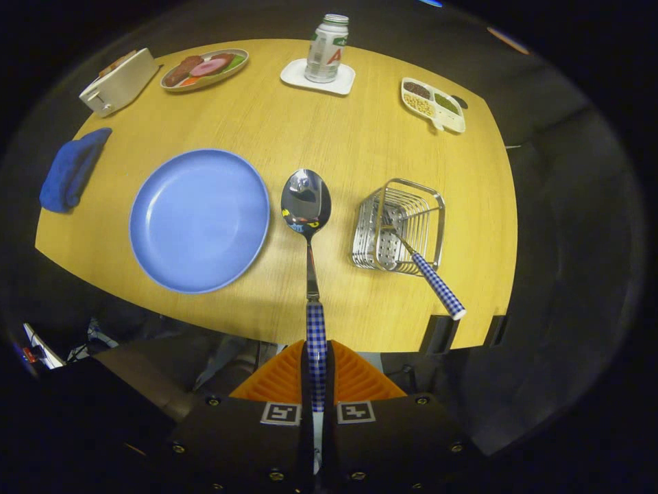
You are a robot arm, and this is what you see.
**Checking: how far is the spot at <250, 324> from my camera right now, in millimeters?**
Close to 266 millimeters.

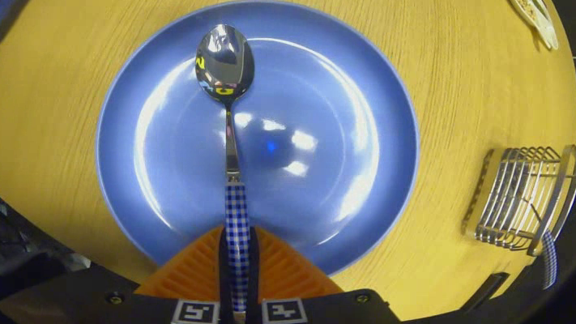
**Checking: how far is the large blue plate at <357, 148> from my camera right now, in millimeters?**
Close to 170 millimeters.

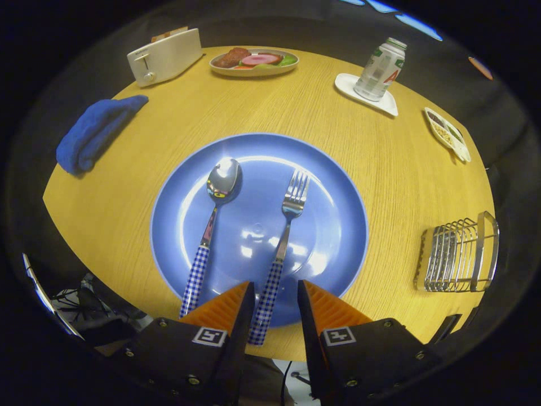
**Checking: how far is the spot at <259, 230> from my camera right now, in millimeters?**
Close to 167 millimeters.

